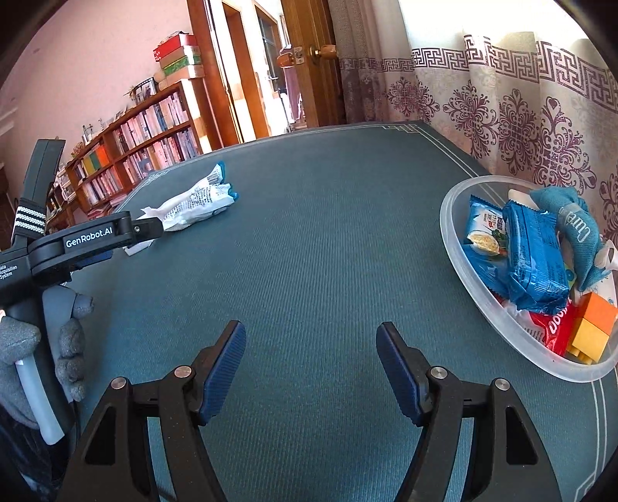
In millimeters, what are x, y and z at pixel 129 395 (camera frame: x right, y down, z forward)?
(-63, 47, 55)

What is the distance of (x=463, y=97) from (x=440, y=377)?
1.768 ft

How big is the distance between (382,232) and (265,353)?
5.63 inches

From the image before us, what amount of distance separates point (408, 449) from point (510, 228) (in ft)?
0.508

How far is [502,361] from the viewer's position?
104mm

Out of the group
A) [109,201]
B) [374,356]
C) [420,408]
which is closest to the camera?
[420,408]

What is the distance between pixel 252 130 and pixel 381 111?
1072 mm

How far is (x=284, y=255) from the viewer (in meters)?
0.209

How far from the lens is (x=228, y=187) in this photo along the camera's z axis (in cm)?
28.3

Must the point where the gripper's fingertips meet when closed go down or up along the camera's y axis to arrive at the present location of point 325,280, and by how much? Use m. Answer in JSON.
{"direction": "up", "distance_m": 0.022}

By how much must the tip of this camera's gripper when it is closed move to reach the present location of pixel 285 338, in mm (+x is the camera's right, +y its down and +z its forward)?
(-18, 15, 22)

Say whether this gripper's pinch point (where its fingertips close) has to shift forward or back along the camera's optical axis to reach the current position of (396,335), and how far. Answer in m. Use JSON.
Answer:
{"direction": "back", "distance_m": 0.032}

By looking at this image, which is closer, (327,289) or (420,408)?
(420,408)

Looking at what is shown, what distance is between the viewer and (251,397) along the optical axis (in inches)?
4.91

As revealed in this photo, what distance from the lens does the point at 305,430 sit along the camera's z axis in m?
0.107

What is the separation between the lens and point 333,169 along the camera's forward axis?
31.8 centimetres

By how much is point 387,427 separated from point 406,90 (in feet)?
2.814

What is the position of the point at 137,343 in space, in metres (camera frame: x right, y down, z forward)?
(-0.155, 0.073, 0.163)

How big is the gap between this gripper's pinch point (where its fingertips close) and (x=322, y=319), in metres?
0.030

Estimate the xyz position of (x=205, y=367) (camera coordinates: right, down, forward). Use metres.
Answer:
(-0.039, 0.039, 0.076)

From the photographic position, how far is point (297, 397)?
0.399 ft

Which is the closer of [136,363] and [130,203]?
[136,363]

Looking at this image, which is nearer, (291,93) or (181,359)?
(181,359)

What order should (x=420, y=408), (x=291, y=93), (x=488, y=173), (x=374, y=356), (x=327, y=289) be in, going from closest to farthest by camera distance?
(x=420, y=408)
(x=374, y=356)
(x=327, y=289)
(x=488, y=173)
(x=291, y=93)

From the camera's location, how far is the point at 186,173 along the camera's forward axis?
0.453 meters

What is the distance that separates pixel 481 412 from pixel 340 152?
15.22 inches

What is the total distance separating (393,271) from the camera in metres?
0.174
